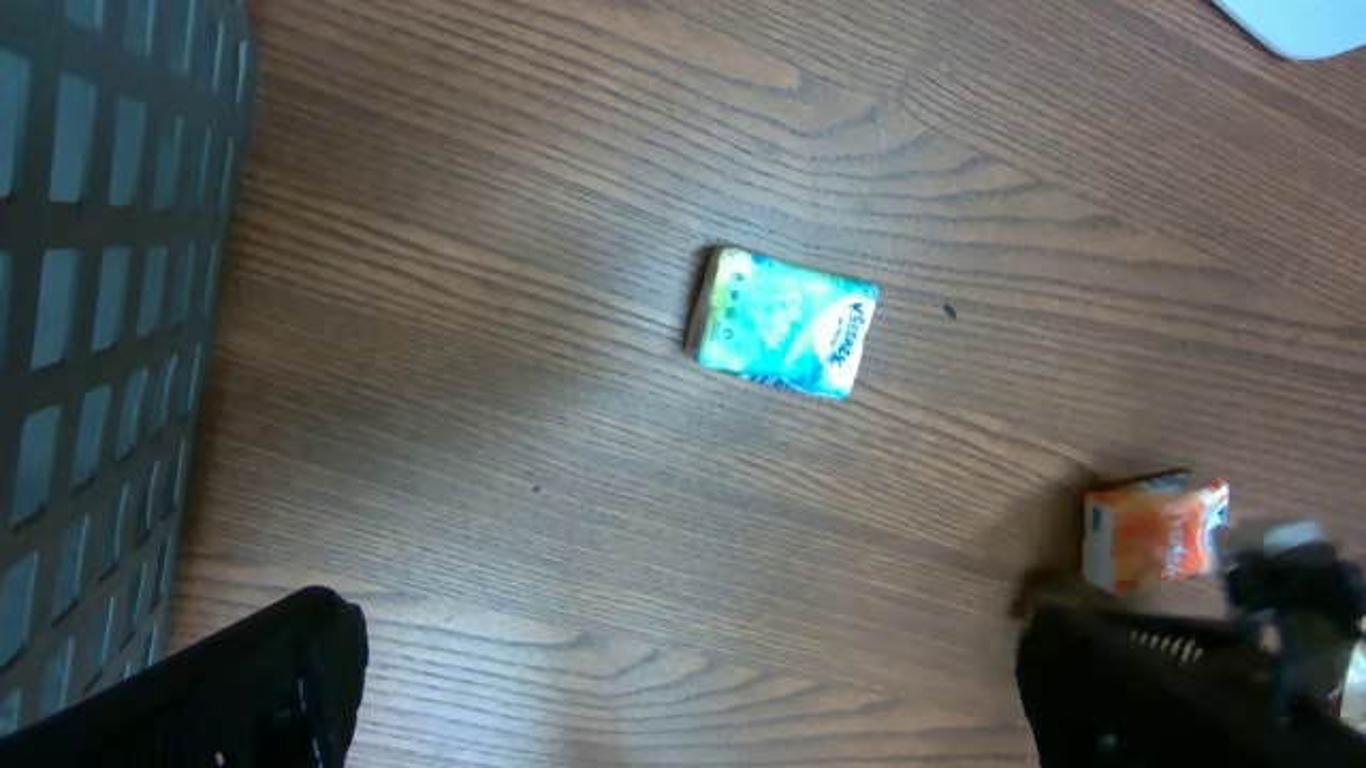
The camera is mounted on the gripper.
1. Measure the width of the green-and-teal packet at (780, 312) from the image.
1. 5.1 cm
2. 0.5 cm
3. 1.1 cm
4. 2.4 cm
1
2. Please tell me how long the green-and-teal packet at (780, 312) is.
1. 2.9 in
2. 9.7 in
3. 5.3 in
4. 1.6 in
1
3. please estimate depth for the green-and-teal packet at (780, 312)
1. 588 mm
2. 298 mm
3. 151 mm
2
